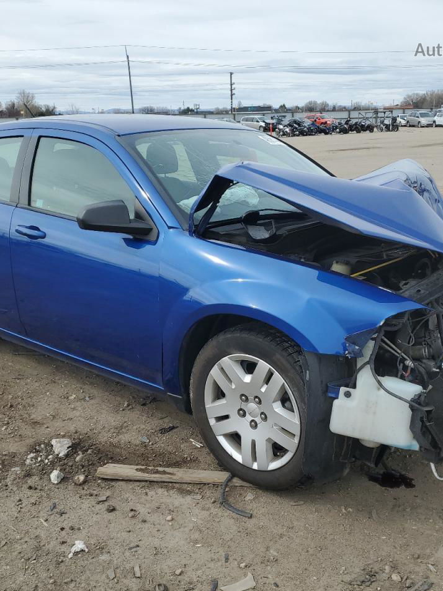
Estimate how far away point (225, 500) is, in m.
3.02
